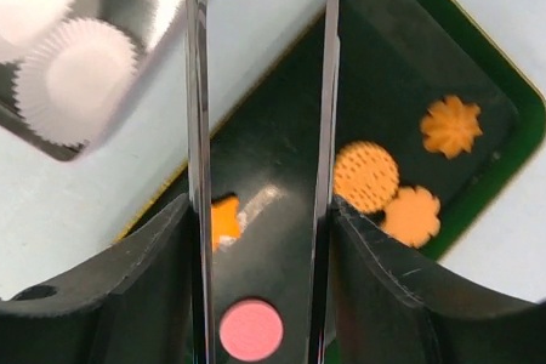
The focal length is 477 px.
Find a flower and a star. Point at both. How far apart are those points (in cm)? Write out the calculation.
Flower: pixel (412, 214), depth: about 33.2 cm
Star: pixel (452, 125), depth: about 33.0 cm
Difference in the image plane: about 6.8 cm
Depth difference = 33.2 - 33.0 = 0.2 cm
Total distance = sqrt(difference in the image plane^2 + depth difference^2) = sqrt(6.8^2 + 0.2^2) = 6.8 cm
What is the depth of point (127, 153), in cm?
31.8
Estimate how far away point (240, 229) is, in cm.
33.1
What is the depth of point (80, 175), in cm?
31.6
